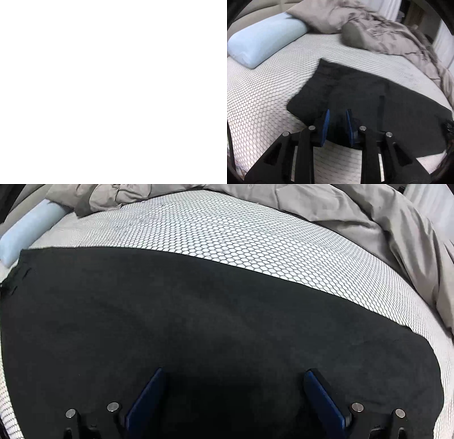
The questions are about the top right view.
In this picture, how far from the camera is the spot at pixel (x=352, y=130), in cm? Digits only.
7.7
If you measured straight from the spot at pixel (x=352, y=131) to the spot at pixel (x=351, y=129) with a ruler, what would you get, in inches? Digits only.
0.2
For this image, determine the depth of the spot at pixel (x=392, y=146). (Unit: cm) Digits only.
4.9
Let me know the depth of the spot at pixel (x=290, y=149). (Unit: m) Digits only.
0.053
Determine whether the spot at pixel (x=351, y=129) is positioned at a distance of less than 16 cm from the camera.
yes
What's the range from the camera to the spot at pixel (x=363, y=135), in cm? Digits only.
6.9
